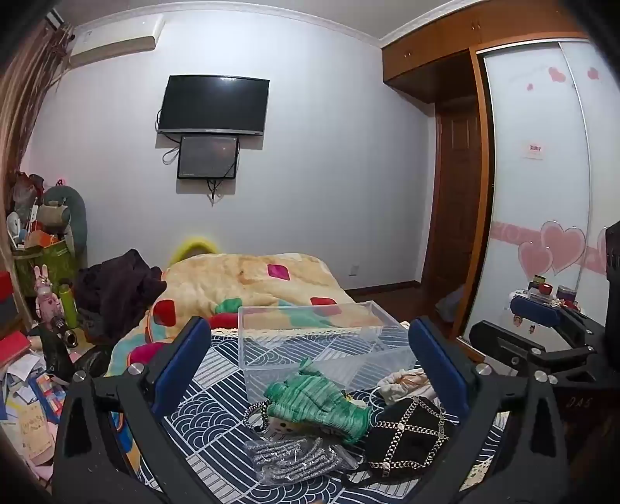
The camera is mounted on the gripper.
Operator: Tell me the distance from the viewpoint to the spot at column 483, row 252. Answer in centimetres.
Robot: Approx. 113.9 cm.
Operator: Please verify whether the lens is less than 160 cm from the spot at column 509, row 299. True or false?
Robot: True.
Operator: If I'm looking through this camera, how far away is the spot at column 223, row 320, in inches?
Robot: Approx. 22.3 in.
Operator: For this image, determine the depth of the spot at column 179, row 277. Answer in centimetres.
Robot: Approx. 77.6 cm.
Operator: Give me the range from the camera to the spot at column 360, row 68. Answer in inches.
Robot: Approx. 63.8 in.
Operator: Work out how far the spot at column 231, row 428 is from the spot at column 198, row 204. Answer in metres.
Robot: Approx. 1.498 m.
